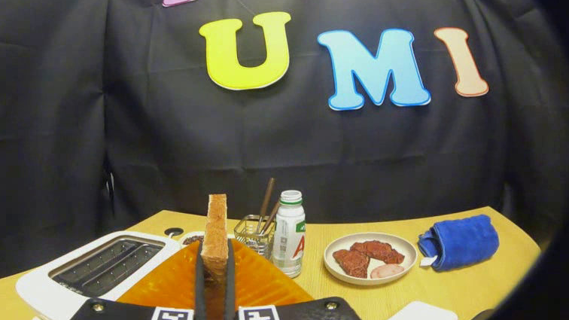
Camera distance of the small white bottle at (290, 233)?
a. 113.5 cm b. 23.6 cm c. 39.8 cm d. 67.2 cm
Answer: c.
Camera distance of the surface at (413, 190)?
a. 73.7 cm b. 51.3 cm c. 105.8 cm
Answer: a.
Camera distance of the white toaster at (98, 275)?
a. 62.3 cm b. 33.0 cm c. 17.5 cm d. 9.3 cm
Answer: c.
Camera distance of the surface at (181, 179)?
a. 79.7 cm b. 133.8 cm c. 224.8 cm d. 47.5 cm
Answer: a.
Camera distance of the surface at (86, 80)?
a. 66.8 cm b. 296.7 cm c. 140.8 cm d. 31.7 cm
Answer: a.
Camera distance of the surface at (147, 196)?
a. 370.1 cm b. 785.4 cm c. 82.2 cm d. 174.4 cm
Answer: c.
